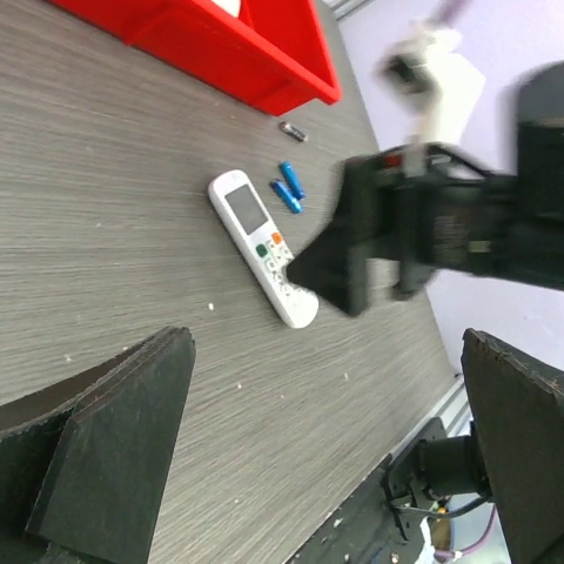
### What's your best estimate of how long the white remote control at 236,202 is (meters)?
~0.146 meters

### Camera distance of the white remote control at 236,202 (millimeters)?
~373 millimeters

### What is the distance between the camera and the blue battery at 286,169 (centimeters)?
~48.4 centimeters

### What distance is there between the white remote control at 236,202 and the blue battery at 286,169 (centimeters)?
~12.6 centimeters

